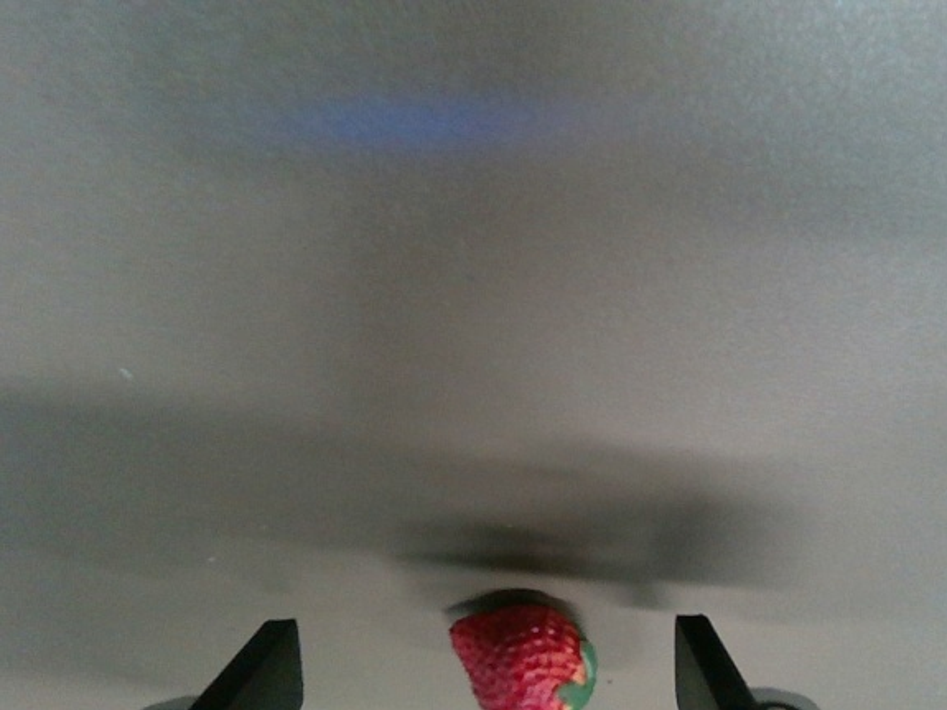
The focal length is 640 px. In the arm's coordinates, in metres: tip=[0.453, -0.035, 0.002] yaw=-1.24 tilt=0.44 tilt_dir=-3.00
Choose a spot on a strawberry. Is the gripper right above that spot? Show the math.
Strawberry: at (524, 654)
Where the gripper would land: (489, 630)
Offset right in the picture ≈ 0.009 m
Offset up in the picture ≈ -0.001 m
Picture right, in the arm's axes = (cos(yaw), sin(yaw)) = (cos(-1.24), sin(-1.24)) = (0.325, -0.946)
Picture up, in the arm's axes = (-sin(yaw), cos(yaw)) = (0.946, 0.325)
Move = offset right × picture right + offset up × picture up = 0.009 × (0.325, -0.946) + (-0.001) × (0.946, 0.325) = (0.002, -0.009) m
Goal = tip + move = (0.453, -0.035) + (0.002, -0.009) = (0.455, -0.044) m
Distance to move = √(0.002² + (-0.009)²) = 0.009 m
Lined up (within 0.02 m)? 0.009 < 0.02, so yes
